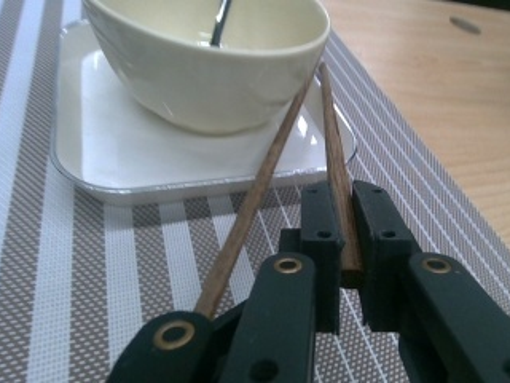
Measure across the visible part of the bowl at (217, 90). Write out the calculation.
Physical size ~ 9.7 cm
Opposite edges: (112, 67), (314, 67)
Size in pixels = 314 - 112 = 202 px
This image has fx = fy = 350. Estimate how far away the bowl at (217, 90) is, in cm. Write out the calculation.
Depth = focal length * physical size / size in pixels = 350 * 9.7 / 202 = 16.8 cm
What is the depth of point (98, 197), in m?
0.147
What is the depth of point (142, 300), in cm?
13.2
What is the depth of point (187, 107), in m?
0.165
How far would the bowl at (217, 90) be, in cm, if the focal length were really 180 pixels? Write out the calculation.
Depth = focal length * physical size / size in pixels = 180 * 9.7 / 202 = 8.6 cm
